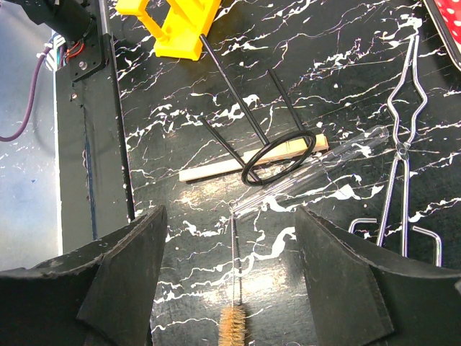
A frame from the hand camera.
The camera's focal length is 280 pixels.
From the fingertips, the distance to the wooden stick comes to 16.9 centimeters.
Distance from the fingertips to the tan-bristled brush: 18.2 centimeters.
